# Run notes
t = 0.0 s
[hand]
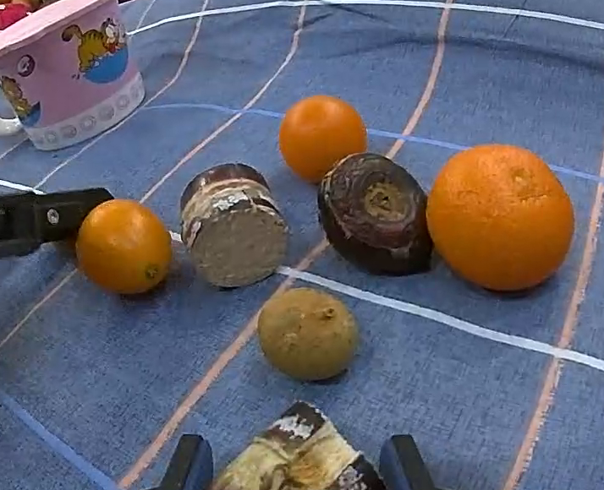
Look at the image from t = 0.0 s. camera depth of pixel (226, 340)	161 millimetres.
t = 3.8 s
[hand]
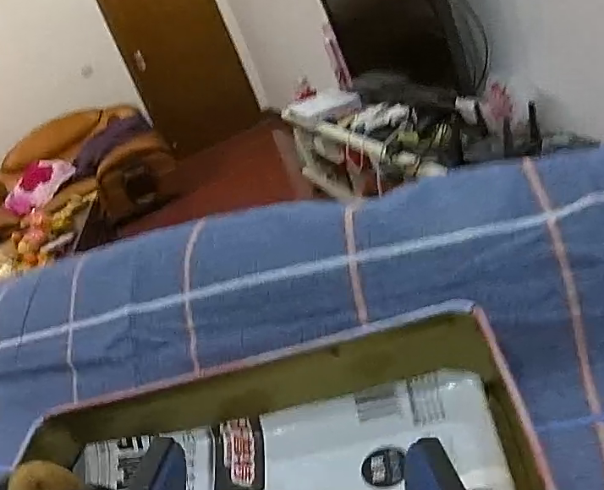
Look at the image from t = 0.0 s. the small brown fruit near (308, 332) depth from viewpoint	133 millimetres.
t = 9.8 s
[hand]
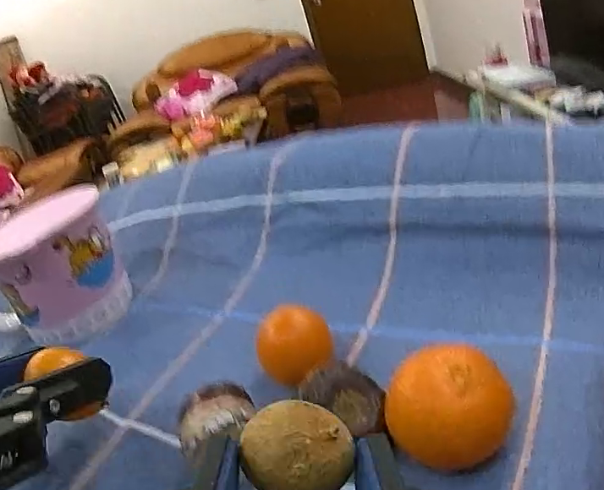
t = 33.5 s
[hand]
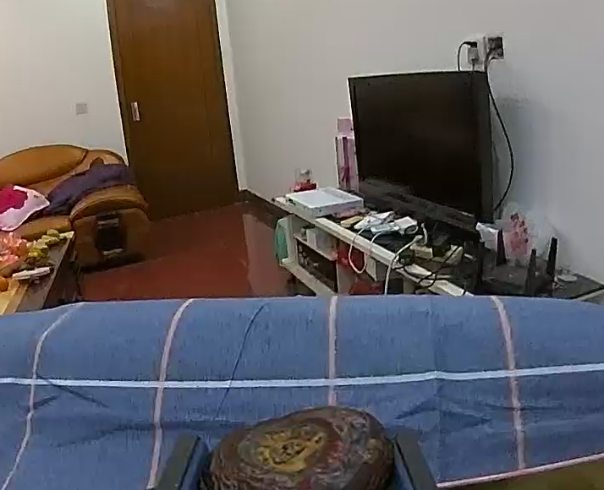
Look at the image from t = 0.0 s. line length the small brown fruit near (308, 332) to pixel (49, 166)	228 millimetres.
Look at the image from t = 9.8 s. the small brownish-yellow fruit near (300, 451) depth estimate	106 millimetres.
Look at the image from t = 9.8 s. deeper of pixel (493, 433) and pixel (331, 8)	Pixel (331, 8).
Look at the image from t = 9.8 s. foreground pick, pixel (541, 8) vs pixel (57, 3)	Pixel (541, 8).
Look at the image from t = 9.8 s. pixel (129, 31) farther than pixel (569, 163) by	3661 millimetres.
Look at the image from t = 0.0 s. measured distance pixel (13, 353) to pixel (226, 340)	87 millimetres.
